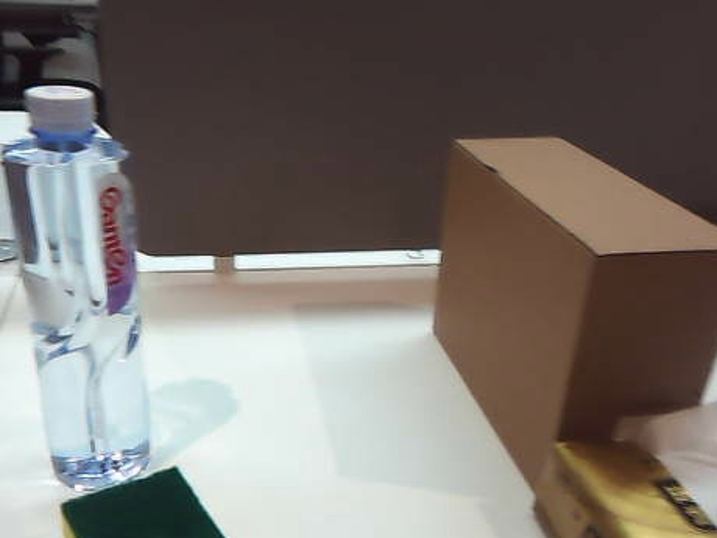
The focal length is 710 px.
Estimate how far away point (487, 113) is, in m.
0.696
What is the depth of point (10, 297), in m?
0.666
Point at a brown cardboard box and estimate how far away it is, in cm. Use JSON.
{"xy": [588, 290], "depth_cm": 37.7}
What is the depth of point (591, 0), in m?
0.659
